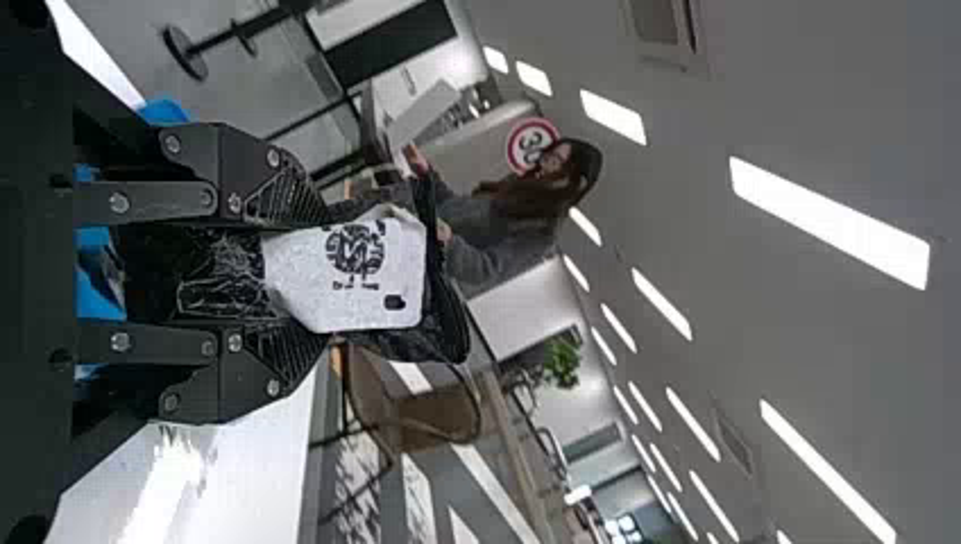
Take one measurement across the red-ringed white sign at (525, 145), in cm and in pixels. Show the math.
True size ~ 45.1 cm
Endpoints: (508, 163), (548, 123)
Size in the image = sqrt((548 - 508)**2 + (163 - 123)**2) = 57 px
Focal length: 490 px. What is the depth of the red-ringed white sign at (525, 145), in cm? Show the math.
Depth = focal length * true size / size in the image = 490 * 45.1 / 57 = 387.7 cm
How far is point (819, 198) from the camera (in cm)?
247.0
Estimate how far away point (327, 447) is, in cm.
233.3
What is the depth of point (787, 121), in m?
2.52
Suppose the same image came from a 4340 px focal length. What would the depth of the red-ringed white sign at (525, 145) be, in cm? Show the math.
Depth = focal length * true size / size in the image = 4340 * 45.1 / 57 = 3433.9 cm
